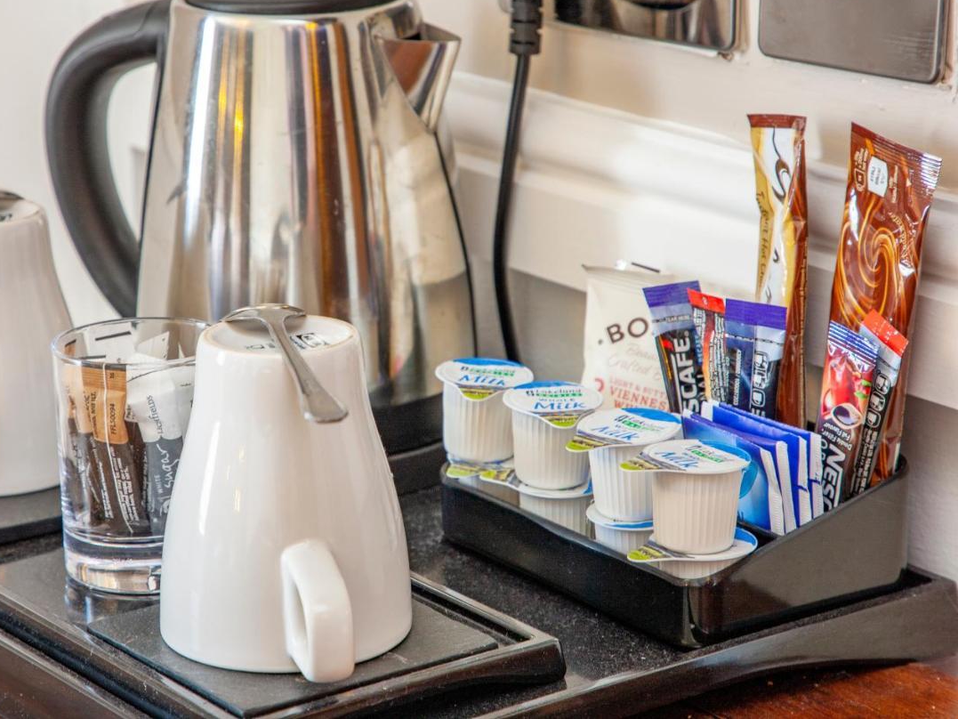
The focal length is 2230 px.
Input: Give me the depth of the white ceramic mug at pixel (283,514).
Output: It's roughly 76.0 cm from the lens.
Input: Distance of the black serving tray at pixel (708,601) from the lens?
Output: 81.5 cm.
Input: What's the camera depth reading for the surface at (754,77)?
Output: Maybe 93.3 cm.
Input: Work out how far the black power cord at pixel (511,145) is from the camera's viewpoint.
Output: Looks like 103.0 cm.
Input: What's the depth of the glass tumbler at pixel (121,443) in this frame?
Output: It's 85.6 cm away.
Input: State how much farther from the camera the surface at (132,100) is than the stainless steel electric kettle at pixel (282,170).
Output: It's 25.4 cm deeper.
Input: I'm checking: the surface at (864,150) further than 40 cm from the camera? (yes/no)
Output: Yes.
